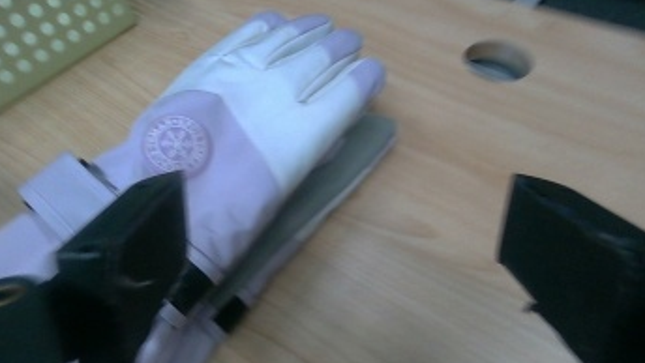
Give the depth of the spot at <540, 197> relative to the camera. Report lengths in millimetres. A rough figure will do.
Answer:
82
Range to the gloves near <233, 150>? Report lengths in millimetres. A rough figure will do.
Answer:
183
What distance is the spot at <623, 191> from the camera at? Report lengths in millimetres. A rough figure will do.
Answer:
247
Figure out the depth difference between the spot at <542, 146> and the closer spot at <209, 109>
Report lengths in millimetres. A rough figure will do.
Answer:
80
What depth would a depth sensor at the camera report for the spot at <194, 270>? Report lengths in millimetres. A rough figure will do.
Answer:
155
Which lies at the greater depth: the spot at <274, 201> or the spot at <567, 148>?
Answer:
spot at <567, 148>
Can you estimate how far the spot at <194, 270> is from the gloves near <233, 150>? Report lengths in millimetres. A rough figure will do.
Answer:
57
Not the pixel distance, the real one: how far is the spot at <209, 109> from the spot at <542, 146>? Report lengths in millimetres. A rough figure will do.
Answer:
211
